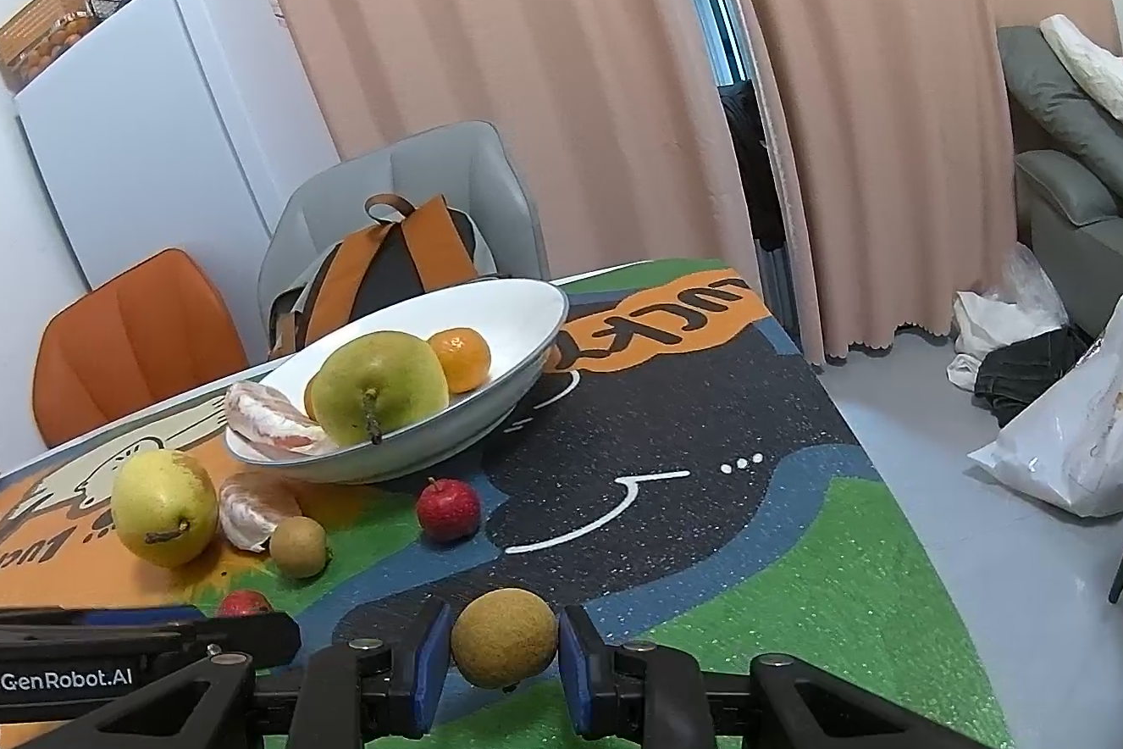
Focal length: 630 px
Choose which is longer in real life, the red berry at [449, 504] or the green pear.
the green pear
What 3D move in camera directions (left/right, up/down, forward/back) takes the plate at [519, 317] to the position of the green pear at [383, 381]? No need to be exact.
left: 6 cm / down: 5 cm / back: 12 cm
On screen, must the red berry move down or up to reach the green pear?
up
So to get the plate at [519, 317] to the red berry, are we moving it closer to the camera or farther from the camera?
closer
